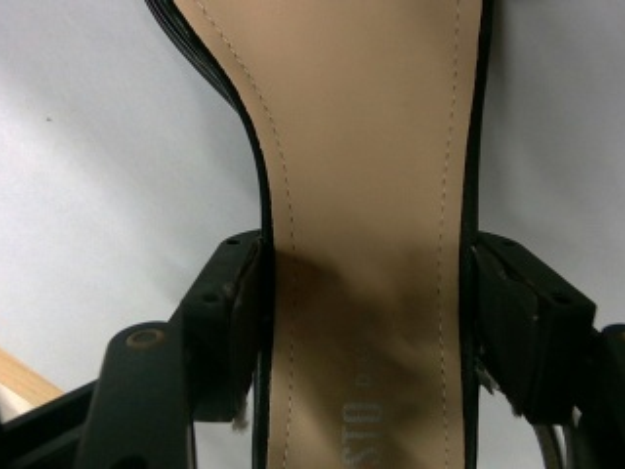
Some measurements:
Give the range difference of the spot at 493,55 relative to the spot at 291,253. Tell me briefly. About 26 mm.
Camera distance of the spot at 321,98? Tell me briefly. Approximately 83 mm.
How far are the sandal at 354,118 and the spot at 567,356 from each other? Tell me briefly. Looks like 56 mm.
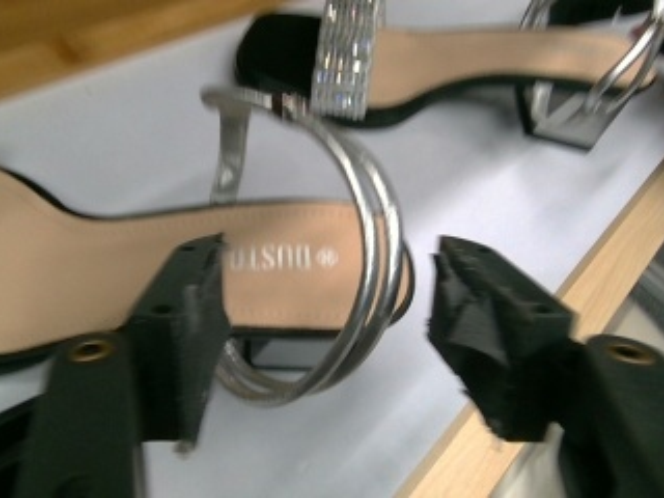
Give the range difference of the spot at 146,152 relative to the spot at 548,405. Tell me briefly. About 140 mm.
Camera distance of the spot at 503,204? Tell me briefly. Approximately 266 mm.
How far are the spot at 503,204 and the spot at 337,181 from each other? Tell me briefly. Looks like 99 mm.
